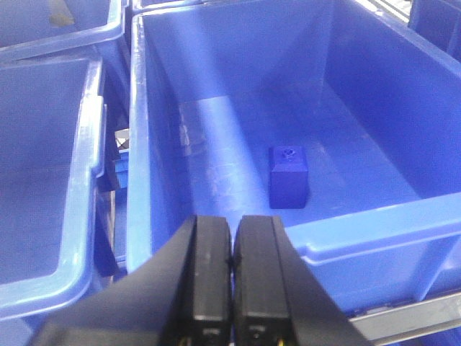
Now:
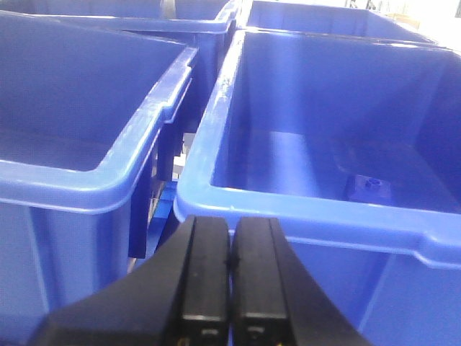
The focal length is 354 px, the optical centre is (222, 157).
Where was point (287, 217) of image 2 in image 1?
hidden
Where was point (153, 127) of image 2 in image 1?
[89, 198]
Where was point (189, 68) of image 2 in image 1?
[100, 98]
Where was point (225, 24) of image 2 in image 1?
[120, 26]
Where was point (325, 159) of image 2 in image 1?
[251, 118]
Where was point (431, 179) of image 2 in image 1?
[341, 111]
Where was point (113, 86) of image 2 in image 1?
[31, 116]
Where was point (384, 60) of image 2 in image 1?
[280, 10]
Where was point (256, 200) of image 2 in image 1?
hidden
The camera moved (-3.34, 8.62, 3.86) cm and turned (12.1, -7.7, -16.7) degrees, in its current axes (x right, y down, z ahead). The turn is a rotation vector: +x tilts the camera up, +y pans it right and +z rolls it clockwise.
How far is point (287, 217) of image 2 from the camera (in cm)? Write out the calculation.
Match in image 1: hidden, so can't triangulate
Estimated depth ≈ 16.7 cm
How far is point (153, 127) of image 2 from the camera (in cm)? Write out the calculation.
Match in image 1: (89, 198)
Lens distortion: small
Corrected for the turn = (89, 198) rotated by (-12.1, 7.7, 16.7) degrees = (120, 239)
Disparity in y = 239 − 127 = 112 px
Pixels from centre = 239 − 157 = 82 px
Depth = (focal length × move down − pixels from centre × move ahead) ÷ disparity = (354 × 8.62 − 82 × 3.86) ÷ 112 = (3051.48 − 316.52) ÷ 112 = 2734.96 ÷ 112 = 24.4 cm
